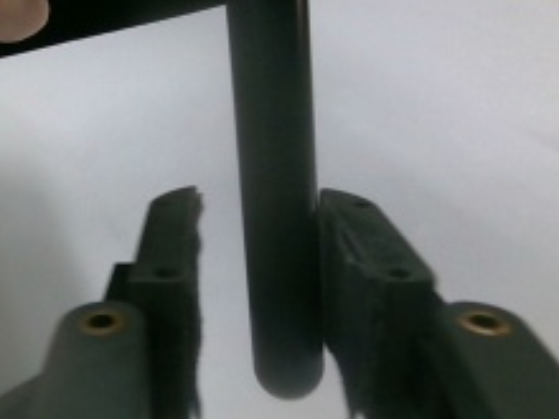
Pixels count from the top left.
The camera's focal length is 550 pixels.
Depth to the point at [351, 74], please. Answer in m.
The point at [351, 74] is at a depth of 0.378 m.
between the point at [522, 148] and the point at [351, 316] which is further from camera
From the camera's viewpoint, the farther of the point at [522, 148] and the point at [351, 316] is the point at [522, 148].
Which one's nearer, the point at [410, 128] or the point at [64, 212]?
The point at [410, 128] and the point at [64, 212] differ in depth, and the closer of them is the point at [64, 212].
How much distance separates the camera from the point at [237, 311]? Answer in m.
The image puts the point at [237, 311] at a depth of 0.217 m.
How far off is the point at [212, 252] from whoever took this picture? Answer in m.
Seen from the camera, the point at [212, 252] lies at a depth of 0.245 m.
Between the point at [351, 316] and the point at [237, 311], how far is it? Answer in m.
A string stretched from the point at [237, 311] to the point at [351, 316] would measure 0.140 m.
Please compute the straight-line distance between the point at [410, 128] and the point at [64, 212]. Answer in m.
The distance from the point at [410, 128] to the point at [64, 212] is 0.194 m.
